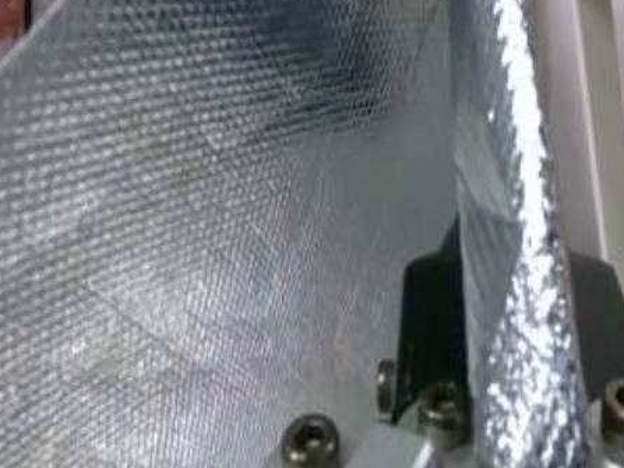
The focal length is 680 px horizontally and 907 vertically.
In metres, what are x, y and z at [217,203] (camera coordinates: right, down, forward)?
(-0.022, -0.006, 0.169)

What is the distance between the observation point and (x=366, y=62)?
0.167 m

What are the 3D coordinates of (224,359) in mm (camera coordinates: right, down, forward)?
(-21, 23, 174)

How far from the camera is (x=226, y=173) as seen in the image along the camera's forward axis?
0.168 metres

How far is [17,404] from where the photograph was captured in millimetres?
161

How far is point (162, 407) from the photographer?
17.2 centimetres

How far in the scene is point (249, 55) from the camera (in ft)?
0.531

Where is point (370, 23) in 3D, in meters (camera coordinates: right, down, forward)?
(0.015, -0.038, 0.164)

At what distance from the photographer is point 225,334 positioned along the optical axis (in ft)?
0.570

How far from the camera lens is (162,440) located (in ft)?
0.564

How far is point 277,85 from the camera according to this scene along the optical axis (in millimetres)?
166

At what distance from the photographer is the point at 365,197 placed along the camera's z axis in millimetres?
175
